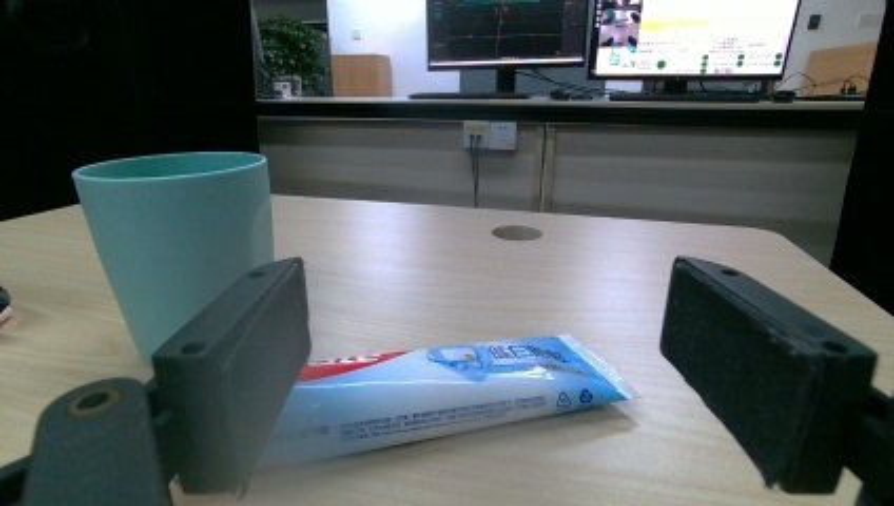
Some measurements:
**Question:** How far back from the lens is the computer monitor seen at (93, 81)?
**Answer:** 1241 millimeters

